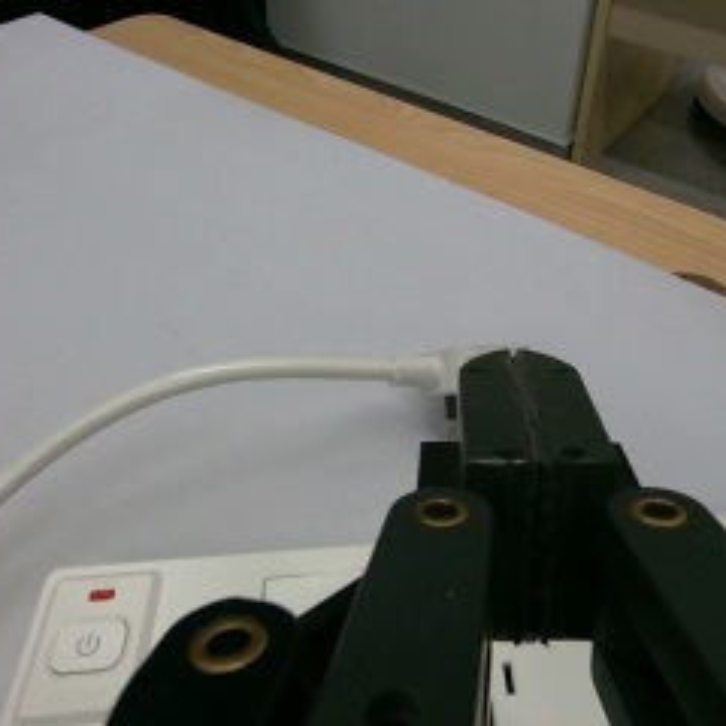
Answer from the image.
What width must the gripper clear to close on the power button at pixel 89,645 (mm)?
12
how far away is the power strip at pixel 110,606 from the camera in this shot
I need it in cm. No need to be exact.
18
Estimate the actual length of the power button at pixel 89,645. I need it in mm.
17
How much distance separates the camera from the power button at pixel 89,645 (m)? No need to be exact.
0.17
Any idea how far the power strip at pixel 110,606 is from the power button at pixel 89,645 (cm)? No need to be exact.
1
